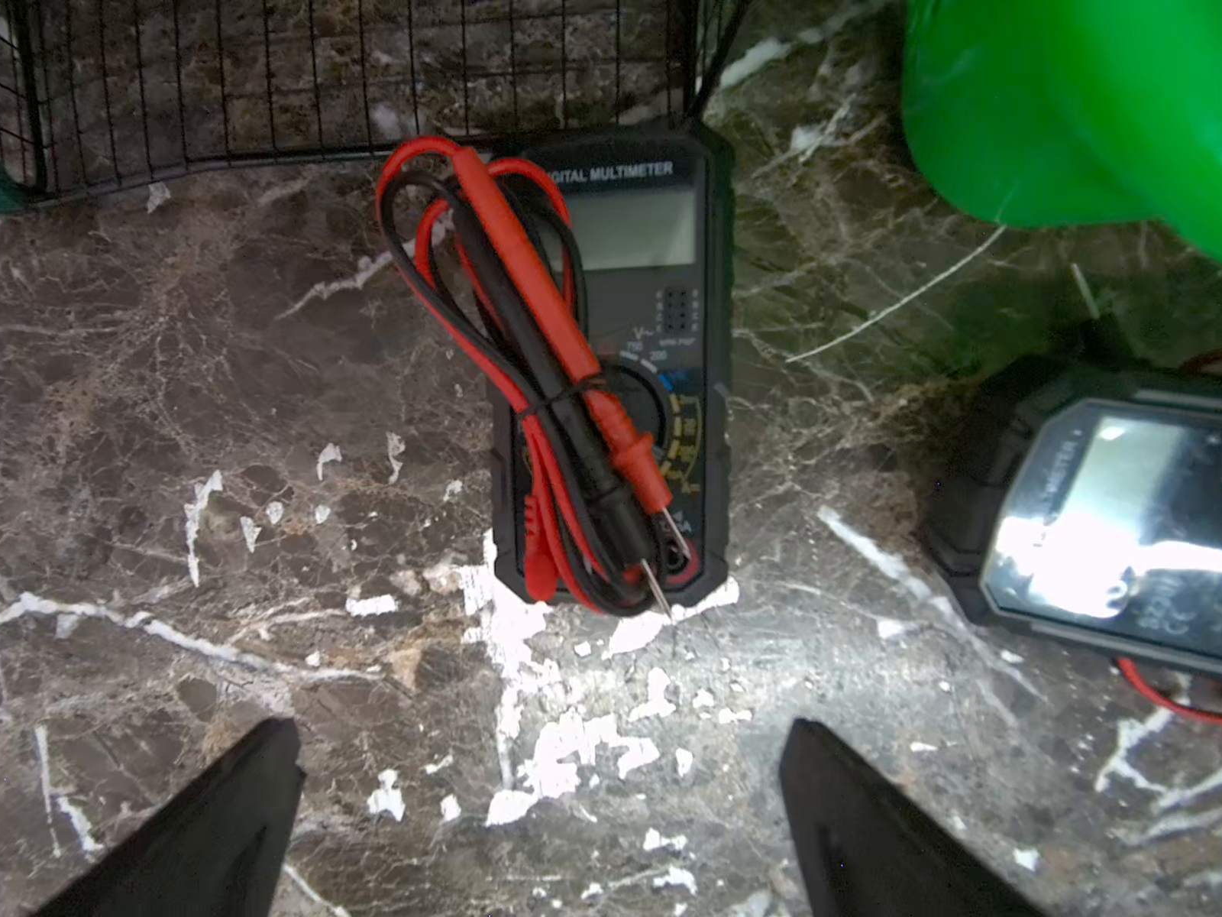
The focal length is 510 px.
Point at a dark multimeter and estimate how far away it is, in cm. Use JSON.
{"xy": [1106, 526], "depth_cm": 11.8}
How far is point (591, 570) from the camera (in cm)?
12.1
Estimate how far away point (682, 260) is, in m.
0.130
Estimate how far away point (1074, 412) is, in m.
0.116
